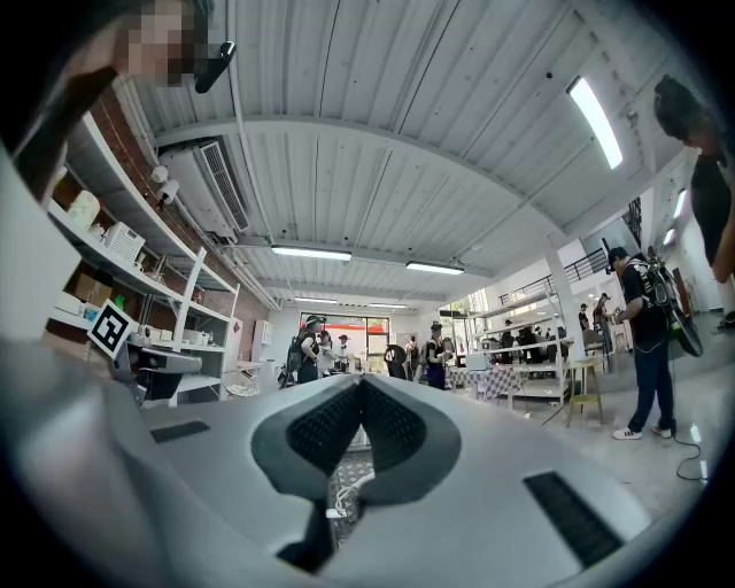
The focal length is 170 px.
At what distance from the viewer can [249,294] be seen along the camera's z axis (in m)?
4.118

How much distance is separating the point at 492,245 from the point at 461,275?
125.3 cm

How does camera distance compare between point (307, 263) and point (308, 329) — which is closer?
point (308, 329)

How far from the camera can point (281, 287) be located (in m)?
4.296

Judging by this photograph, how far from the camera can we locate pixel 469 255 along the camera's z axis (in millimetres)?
3099

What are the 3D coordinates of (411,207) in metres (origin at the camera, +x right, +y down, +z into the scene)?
(0.624, -1.092, 2.140)

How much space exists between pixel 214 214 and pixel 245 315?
303.4cm

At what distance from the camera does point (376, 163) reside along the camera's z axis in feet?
5.184

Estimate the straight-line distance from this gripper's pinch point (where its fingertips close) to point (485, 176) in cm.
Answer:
219.7

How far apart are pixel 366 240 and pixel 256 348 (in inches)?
162.05

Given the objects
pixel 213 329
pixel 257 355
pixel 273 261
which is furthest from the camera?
pixel 257 355

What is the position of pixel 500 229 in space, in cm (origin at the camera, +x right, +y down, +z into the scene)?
(219.2, -97.5, 230.8)

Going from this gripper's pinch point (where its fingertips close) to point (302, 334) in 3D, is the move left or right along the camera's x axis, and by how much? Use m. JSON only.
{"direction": "left", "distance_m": 0.793}

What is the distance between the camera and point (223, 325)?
2032mm

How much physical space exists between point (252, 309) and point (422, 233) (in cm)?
458.3

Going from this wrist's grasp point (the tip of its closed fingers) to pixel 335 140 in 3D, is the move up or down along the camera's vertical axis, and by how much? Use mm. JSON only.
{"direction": "up", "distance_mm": 1463}

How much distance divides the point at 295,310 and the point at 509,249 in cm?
565.7

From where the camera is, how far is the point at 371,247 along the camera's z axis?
3.023m

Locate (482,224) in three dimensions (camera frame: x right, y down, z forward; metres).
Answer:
(1.836, -1.007, 2.299)

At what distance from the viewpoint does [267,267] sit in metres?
3.655

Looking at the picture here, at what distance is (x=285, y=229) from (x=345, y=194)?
1.178 meters

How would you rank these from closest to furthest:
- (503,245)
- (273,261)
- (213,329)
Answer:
(213,329) → (503,245) → (273,261)

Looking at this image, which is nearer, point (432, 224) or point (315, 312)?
point (432, 224)

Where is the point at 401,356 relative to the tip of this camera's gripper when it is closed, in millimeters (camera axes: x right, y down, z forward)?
(299, 486, 1211)

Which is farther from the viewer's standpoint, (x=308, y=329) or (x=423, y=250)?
(x=423, y=250)

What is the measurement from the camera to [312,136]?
4.182 ft

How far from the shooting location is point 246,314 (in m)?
3.941
